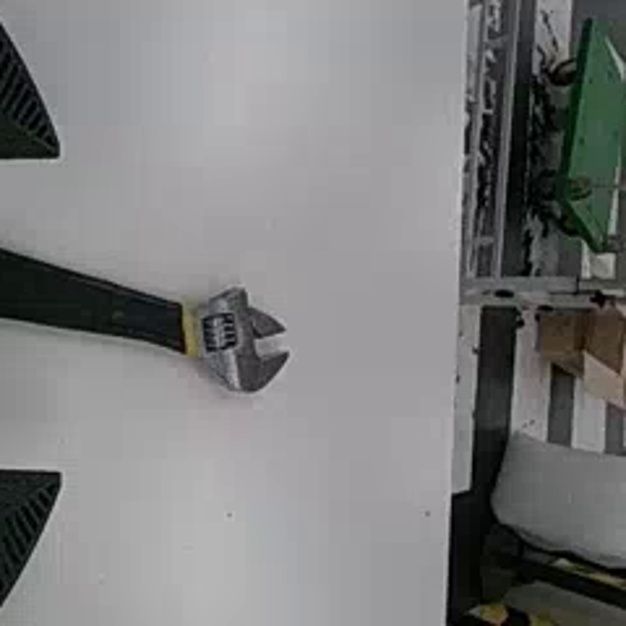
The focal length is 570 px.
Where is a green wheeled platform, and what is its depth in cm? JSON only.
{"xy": [598, 139], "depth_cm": 234.6}
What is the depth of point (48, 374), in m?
0.22
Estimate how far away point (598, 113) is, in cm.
235.3
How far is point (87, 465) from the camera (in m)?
0.23
